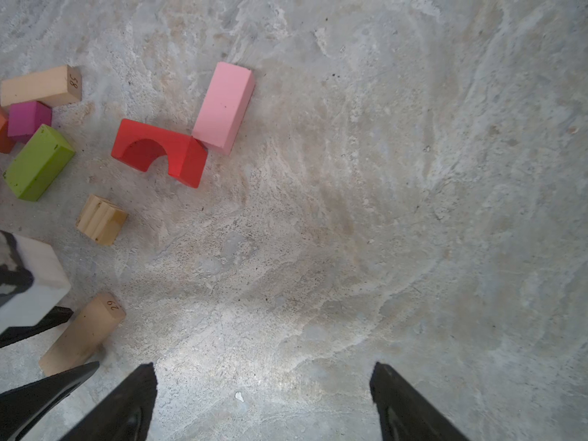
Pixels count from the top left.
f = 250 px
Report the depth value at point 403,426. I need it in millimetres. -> around 72 mm
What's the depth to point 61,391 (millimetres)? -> around 134 mm
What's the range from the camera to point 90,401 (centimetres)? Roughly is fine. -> around 18 cm
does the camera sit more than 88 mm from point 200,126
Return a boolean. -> true
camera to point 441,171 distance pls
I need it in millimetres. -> around 189 mm
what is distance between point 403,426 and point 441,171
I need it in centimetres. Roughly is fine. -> around 16 cm
